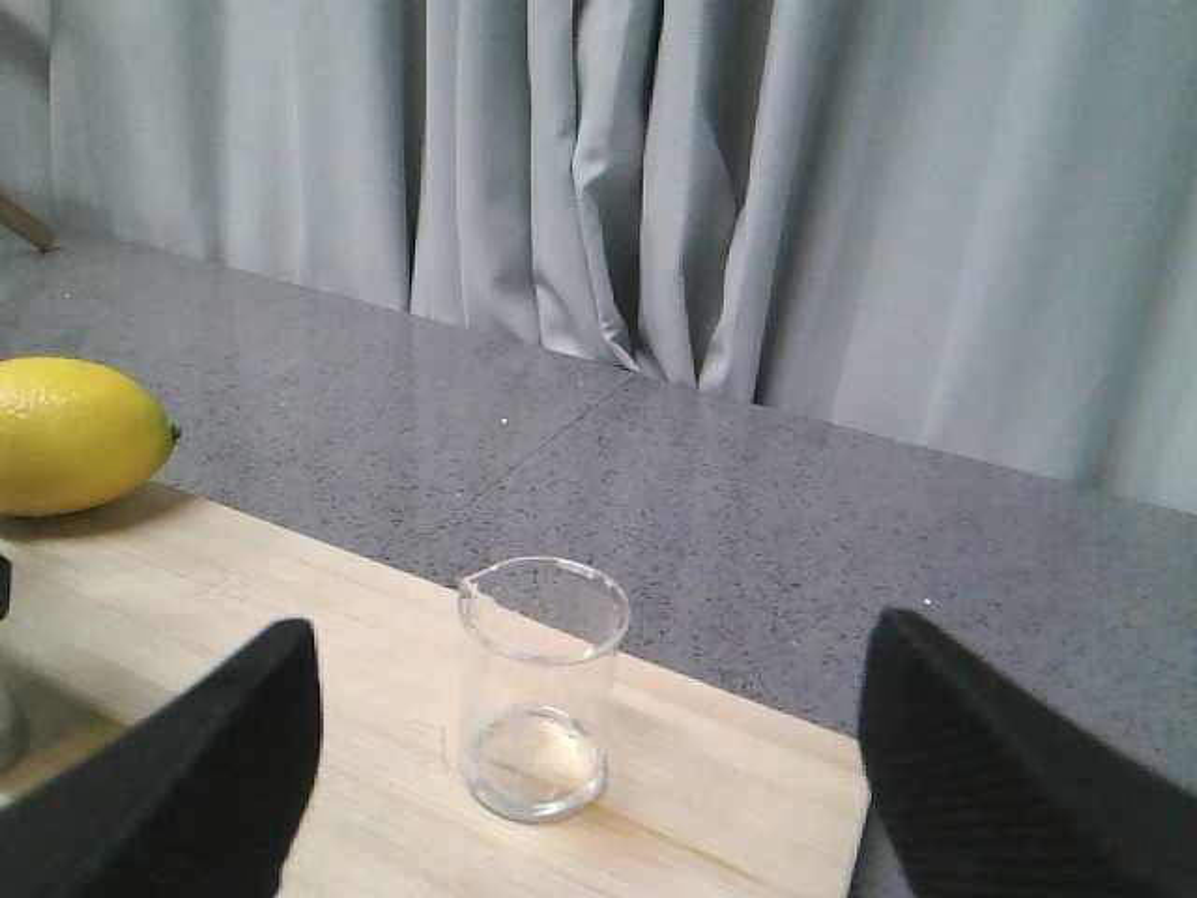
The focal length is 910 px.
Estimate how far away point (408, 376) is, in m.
0.614
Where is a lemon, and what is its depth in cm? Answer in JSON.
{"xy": [85, 431], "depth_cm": 35.7}
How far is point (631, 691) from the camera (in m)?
0.319
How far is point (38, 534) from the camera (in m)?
0.369
